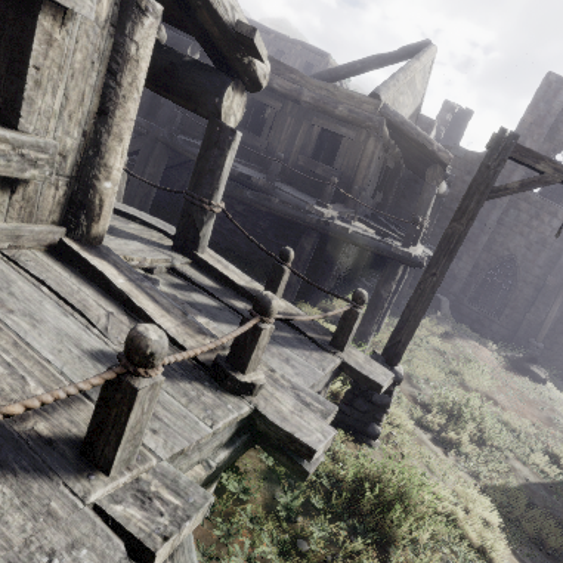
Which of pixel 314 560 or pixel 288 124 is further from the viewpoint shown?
pixel 288 124

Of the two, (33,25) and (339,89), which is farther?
(339,89)

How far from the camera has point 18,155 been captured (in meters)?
3.68

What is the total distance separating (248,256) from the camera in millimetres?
14677

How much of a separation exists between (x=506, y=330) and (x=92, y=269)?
22316 millimetres

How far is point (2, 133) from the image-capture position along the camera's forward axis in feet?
11.5

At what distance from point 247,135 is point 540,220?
15172 mm

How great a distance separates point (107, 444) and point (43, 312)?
1503 mm

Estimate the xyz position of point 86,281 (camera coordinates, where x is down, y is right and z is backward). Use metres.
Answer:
(0.01, -1.62, -4.21)

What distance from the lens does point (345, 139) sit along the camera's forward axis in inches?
530

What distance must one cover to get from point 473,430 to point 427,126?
16690mm

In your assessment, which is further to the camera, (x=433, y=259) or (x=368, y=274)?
(x=368, y=274)

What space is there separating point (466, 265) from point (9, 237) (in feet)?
70.9

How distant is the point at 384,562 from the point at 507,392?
10782 mm

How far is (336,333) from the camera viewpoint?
5.74 metres

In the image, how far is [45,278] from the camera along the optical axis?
3878 mm

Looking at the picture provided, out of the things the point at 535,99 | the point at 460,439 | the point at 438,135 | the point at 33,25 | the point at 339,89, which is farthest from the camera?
the point at 438,135

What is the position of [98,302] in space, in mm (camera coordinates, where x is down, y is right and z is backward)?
(176, -1438, -3957)

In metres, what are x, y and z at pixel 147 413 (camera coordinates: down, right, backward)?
(0.66, -0.65, -2.41)

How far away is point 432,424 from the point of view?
9438 millimetres

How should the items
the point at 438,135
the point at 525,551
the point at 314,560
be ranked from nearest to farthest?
the point at 314,560
the point at 525,551
the point at 438,135

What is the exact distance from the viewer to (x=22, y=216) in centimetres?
411

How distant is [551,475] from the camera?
31.6 ft
